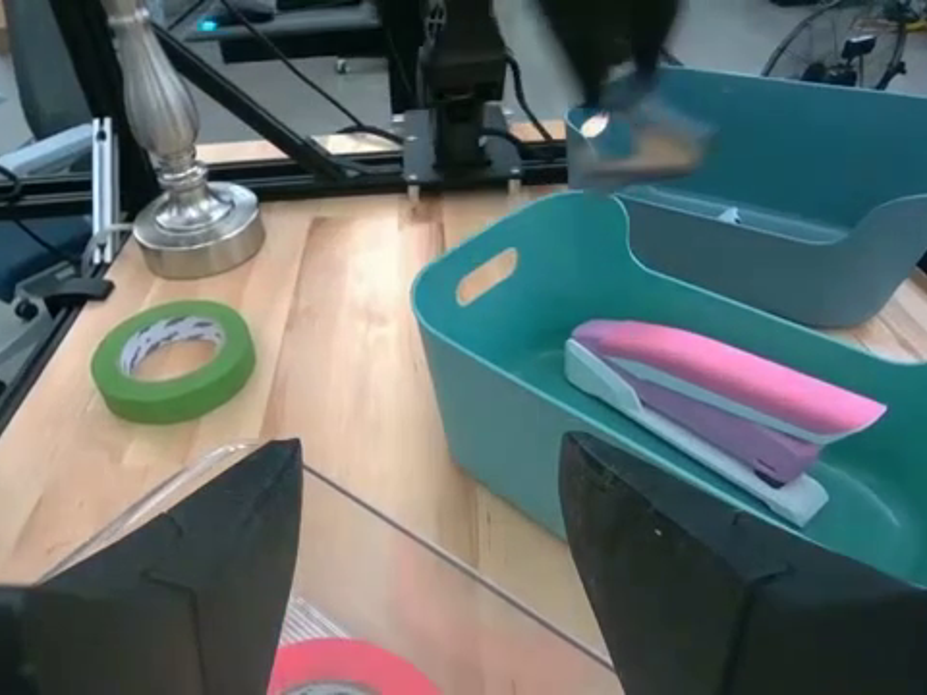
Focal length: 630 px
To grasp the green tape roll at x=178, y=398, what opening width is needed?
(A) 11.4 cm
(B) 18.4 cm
A

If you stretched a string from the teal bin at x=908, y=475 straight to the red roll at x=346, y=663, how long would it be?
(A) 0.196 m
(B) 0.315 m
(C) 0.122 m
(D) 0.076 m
B

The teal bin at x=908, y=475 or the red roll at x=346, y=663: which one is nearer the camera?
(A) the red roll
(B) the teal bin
A

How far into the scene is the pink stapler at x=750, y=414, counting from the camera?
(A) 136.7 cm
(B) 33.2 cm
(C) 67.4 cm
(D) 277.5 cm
B

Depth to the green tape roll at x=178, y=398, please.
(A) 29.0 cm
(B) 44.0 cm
B

